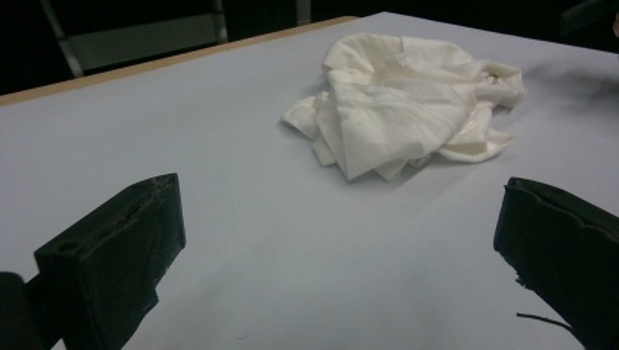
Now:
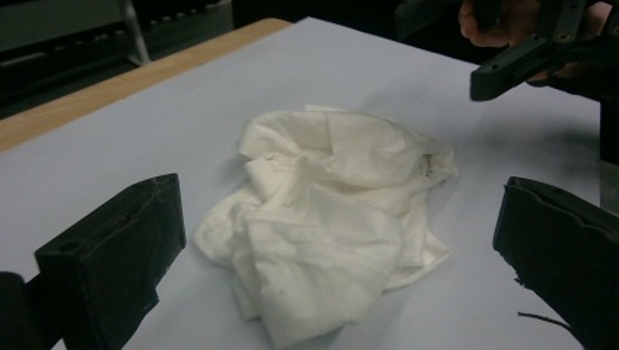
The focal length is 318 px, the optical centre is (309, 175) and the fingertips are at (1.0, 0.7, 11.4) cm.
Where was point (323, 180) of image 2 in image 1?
[396, 74]
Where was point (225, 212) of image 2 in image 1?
[308, 104]
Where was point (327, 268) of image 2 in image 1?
[399, 107]
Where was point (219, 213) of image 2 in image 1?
[304, 104]
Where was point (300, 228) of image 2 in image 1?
[376, 85]
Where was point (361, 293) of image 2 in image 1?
[428, 132]
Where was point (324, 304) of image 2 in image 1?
[395, 133]
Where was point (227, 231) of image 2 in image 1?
[310, 111]
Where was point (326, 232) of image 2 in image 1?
[398, 91]
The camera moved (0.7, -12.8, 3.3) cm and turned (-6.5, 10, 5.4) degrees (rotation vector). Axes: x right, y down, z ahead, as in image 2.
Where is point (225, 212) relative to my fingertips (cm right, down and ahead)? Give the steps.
Same point in image 1: (308, 104)
Lens distortion: small
Without the rotation = (308, 104) rotated by (6.5, -10, -5.4) degrees = (242, 66)
Parallax in y = 66 − 212 = -146 px
Pixels from centre = 66 − 175 = -109 px
Depth = (focal length × move down − pixels from centre × move ahead) ÷ parallax = (318 × (-12.8) − (-109) × 3.3) ÷ (-146) = (-4070.4 − (-359.7)) ÷ (-146) = -3710.7 ÷ (-146) = 25.4 cm
Right of the camera = (x − centre x) × depth ÷ focal length = (225 − 309) × 25.4 ÷ 318 = -6.7 cm
Down from the camera = (y − centre y) × depth ÷ focal length = (212 − 175) × 25.4 ÷ 318 = 3.0 cm
From the fingertips = (right, down, depth) − fingertips = (-6.7, 3.0, 25.4) − (1.0, 0.7, 11.4) = (-7.7, 2.3, 14.0) cm
Is that point where the fingertips would close? no
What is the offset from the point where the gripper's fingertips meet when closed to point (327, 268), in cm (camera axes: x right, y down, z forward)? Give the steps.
Same point in image 1: (399, 107)
Lens distortion: small
Without the rotation = (399, 107) rotated by (6.5, -10, -5.4) degrees = (335, 65)
Parallax in y = 65 − 268 = -203 px
Pixels from centre = 65 − 175 = -110 px
Depth = (focal length × move down − pixels from centre × move ahead) ÷ parallax = (318 × (-12.8) − (-110) × 3.3) ÷ (-203) = (-4070.4 − (-363)) ÷ (-203) = -3707.4 ÷ (-203) = 18.3 cm
Right of the camera = (x − centre x) × depth ÷ focal length = (327 − 309) × 18.3 ÷ 318 = 1.0 cm
Down from the camera = (y − centre y) × depth ÷ focal length = (268 − 175) × 18.3 ÷ 318 = 5.4 cm
From the fingertips = (right, down, depth) − fingertips = (1.0, 5.4, 18.3) − (1.0, 0.7, 11.4) = (0.0, 4.7, 6.9) cm
Is that point where the fingertips would close? no
